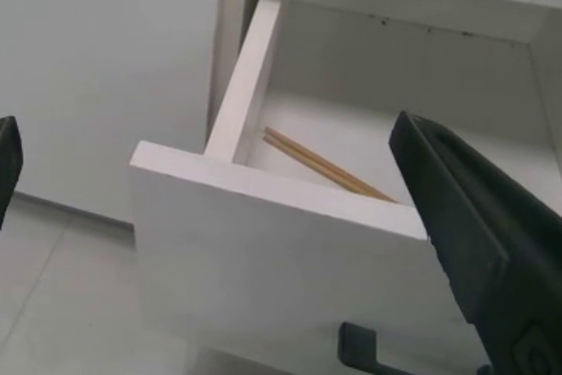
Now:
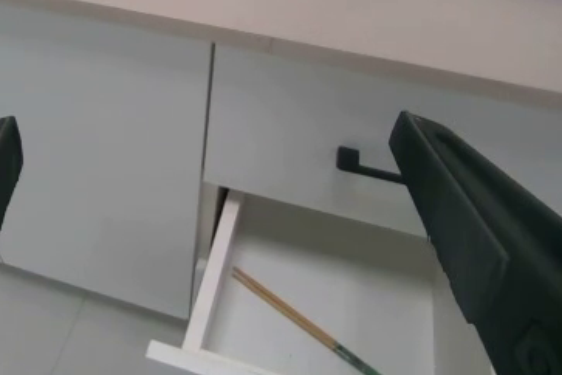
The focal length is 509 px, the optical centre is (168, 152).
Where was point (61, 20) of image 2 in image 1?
out of view
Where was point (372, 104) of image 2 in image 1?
out of view
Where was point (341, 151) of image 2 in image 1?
out of view
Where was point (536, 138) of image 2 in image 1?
out of view
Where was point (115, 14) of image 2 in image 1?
out of view
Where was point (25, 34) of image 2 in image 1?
out of view
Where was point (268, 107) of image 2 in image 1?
out of view
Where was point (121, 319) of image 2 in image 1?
[112, 250]
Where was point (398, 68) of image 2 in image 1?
out of view
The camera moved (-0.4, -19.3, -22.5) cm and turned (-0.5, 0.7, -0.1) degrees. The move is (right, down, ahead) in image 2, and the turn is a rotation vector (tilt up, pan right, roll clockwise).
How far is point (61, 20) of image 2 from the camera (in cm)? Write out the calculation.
Same point in image 1: out of view, so can't triangulate
Depth ≈ 46.8 cm
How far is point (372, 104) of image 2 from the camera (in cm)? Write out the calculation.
Same point in image 1: out of view, so can't triangulate
Depth ≈ 44.4 cm
